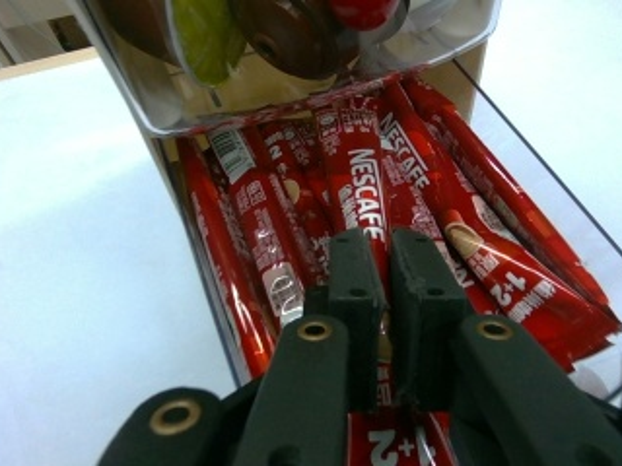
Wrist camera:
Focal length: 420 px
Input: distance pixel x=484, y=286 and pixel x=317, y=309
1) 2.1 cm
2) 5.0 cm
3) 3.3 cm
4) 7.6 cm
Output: 4
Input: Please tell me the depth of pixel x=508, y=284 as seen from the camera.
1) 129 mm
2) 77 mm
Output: 1
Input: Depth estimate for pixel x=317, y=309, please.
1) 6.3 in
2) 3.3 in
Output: 2
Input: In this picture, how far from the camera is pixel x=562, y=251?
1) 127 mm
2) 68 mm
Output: 1
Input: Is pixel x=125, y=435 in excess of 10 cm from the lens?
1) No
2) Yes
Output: 1
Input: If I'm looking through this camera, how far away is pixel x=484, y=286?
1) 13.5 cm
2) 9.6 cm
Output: 1
